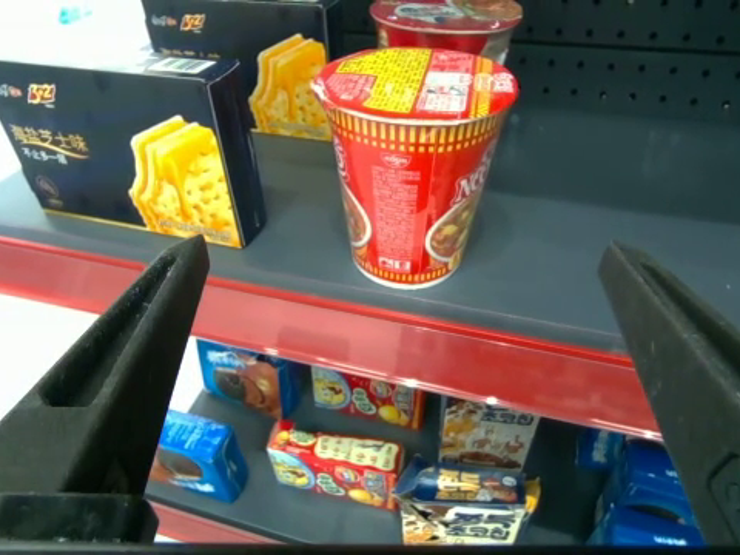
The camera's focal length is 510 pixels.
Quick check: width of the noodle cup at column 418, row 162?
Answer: Something like 2.8 in.
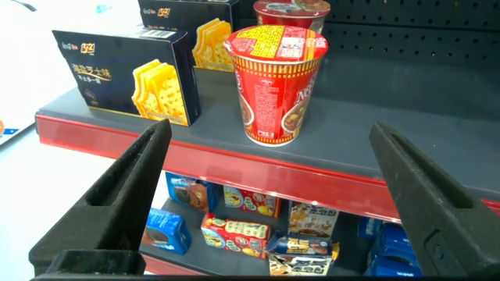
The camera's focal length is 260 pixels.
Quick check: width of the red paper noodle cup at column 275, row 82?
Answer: Something like 2.9 in.
